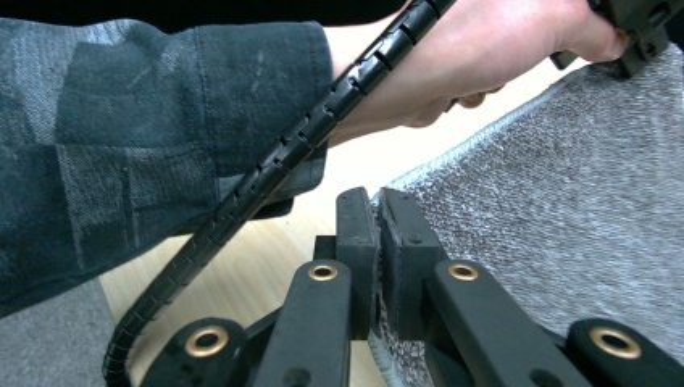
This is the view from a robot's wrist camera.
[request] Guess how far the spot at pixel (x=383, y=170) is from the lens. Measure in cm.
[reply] Somewhere near 28.9 centimetres.
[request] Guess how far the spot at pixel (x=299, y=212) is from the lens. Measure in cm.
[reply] Somewhere near 25.5 centimetres.
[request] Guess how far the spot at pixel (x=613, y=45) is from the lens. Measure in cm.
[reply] Somewhere near 16.5 centimetres.
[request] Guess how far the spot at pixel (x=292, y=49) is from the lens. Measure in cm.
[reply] Somewhere near 11.9 centimetres.
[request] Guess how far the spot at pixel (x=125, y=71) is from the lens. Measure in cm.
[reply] Somewhere near 11.0 centimetres.
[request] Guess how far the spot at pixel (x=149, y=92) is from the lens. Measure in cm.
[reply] Somewhere near 11.2 centimetres.
